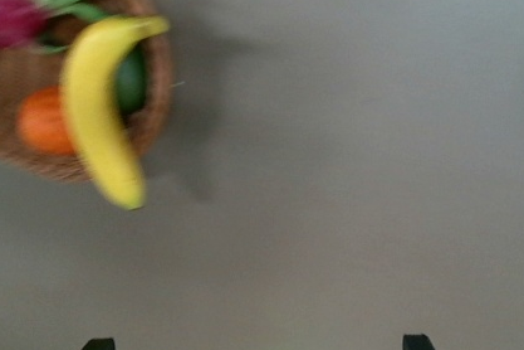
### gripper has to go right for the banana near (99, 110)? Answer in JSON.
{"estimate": false}

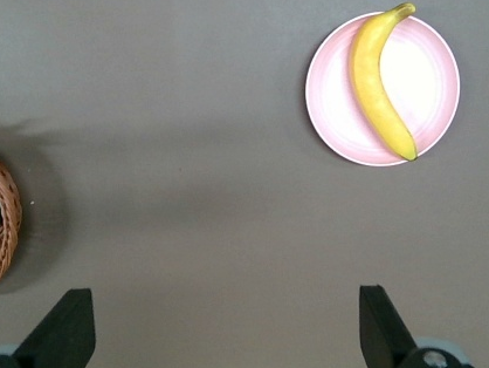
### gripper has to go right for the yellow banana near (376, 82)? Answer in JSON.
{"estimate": true}

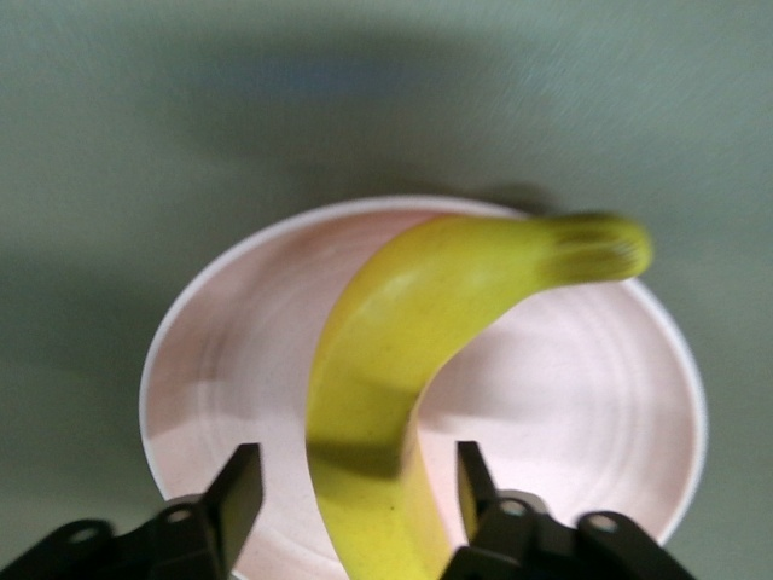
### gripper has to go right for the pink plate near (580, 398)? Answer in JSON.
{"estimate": true}

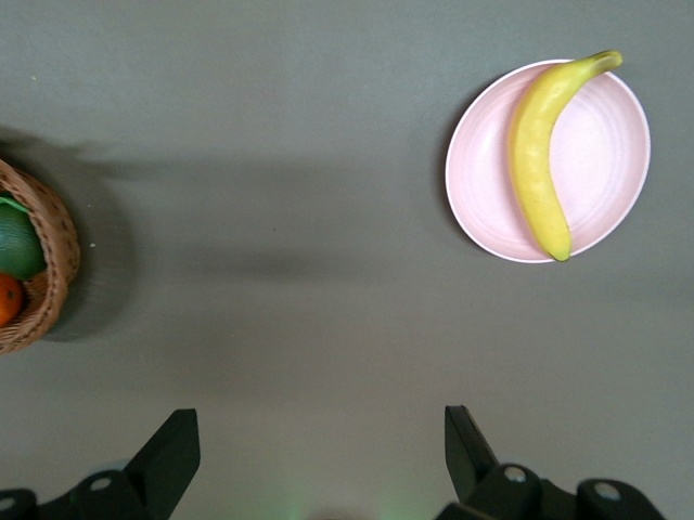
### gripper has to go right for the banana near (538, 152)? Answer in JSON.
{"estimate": true}

